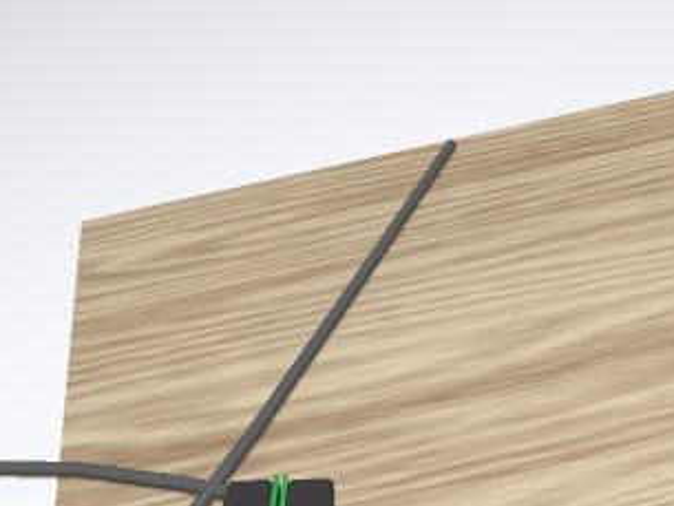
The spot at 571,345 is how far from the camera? It's 0.213 metres away.
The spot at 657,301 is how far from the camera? It's 0.218 metres away.
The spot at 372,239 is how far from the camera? It's 0.252 metres away.
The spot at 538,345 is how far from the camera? It's 0.214 metres away.
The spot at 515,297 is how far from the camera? It's 0.227 metres away.
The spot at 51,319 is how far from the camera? It's 0.250 metres away.
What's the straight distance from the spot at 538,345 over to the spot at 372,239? Best guess: 0.065 metres.
